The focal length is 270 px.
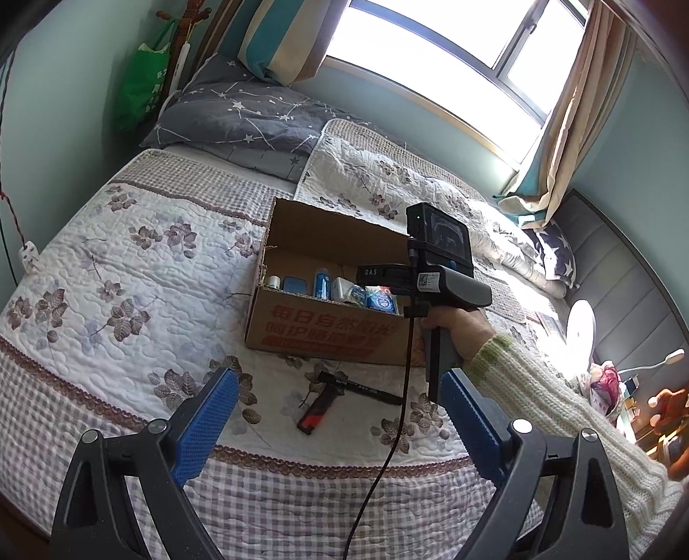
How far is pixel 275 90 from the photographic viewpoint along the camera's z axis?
2.728 feet

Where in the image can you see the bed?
(124, 269)

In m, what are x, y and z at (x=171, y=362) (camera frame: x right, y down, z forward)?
(-0.213, 0.099, 0.274)

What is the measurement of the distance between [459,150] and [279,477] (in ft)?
4.819

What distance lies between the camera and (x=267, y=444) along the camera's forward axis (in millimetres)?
261

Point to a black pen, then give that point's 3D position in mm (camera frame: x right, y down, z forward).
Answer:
(367, 390), at (33, 155, 359)

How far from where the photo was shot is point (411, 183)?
85.6 centimetres

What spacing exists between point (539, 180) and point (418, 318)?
53.45 inches

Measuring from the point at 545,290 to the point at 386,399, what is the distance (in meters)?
1.160

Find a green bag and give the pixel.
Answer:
[144,85]

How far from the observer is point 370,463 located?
0.291 metres

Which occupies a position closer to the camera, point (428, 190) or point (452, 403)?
point (452, 403)

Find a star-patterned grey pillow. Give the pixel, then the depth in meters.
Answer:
(239, 115), 0.671 meters

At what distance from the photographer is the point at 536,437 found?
60 millimetres

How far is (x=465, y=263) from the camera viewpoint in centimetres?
28.6

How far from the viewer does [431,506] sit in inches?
10.12

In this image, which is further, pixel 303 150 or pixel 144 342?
pixel 303 150

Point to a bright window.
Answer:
(437, 57)

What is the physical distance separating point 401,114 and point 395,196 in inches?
23.01

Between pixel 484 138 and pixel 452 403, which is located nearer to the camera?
pixel 452 403

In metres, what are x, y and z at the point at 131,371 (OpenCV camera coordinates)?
(-0.256, 0.106, 0.237)

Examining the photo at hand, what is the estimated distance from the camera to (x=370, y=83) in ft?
3.204
